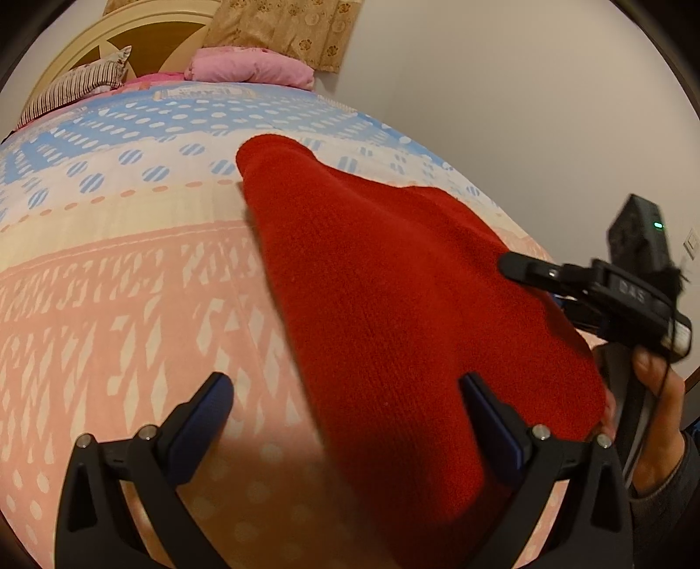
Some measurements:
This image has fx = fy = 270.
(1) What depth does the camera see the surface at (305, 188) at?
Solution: 13.8 centimeters
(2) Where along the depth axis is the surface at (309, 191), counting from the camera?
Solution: 13.6 centimeters
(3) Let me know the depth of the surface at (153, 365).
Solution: 9.6 centimeters
